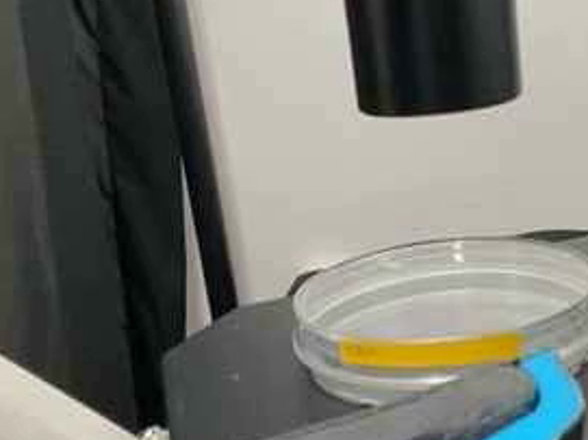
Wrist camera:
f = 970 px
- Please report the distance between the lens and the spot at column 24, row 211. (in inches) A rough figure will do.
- Around 39 in
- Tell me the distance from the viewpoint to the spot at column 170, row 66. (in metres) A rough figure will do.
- Around 0.98 m
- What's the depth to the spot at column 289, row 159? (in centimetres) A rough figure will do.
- Around 102 cm
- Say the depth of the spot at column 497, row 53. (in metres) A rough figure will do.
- Around 0.24 m
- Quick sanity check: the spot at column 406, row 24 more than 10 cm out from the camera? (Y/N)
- Y
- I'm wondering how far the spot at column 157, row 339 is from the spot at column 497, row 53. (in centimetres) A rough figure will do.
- Around 86 cm
